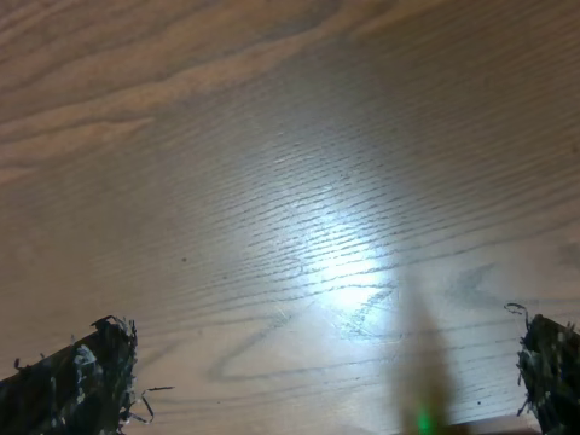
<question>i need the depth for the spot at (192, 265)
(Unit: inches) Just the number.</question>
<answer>12.5</answer>
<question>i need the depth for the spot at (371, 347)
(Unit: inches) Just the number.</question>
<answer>12.8</answer>
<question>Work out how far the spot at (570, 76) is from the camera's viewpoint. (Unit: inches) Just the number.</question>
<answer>8.6</answer>
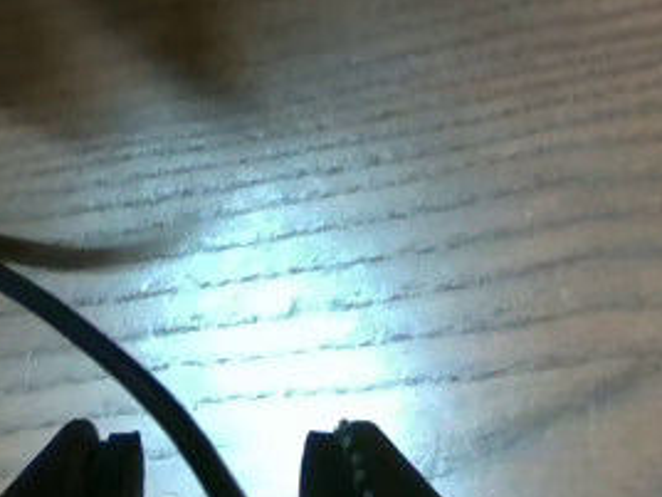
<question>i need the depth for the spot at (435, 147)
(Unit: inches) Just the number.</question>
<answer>5.6</answer>
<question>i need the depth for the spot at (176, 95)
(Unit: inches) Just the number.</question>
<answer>5.0</answer>
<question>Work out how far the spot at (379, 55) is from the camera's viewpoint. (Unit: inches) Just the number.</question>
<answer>5.2</answer>
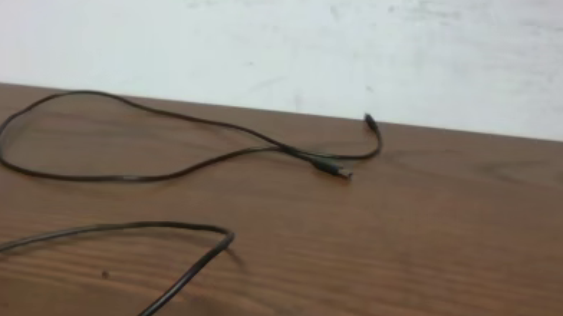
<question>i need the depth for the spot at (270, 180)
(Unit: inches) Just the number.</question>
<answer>18.7</answer>
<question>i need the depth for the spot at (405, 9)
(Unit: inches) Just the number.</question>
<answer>21.4</answer>
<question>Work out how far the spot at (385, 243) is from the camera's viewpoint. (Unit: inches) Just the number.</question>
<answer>15.3</answer>
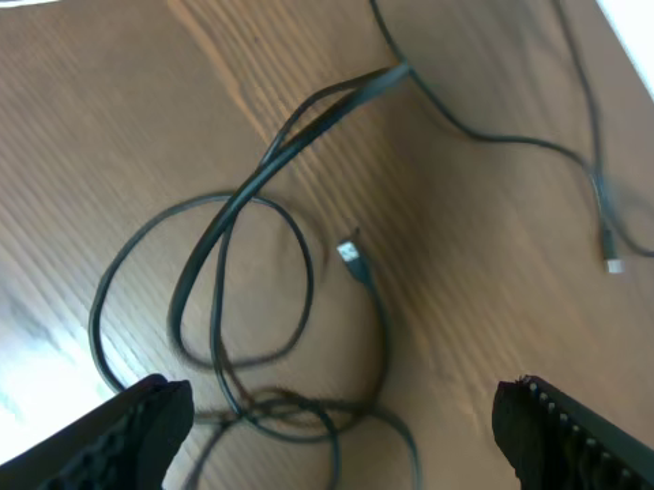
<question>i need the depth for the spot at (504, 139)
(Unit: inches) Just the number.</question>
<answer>15.1</answer>
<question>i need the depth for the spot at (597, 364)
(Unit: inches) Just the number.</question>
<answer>15.7</answer>
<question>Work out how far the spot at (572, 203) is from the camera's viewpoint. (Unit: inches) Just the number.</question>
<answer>15.8</answer>
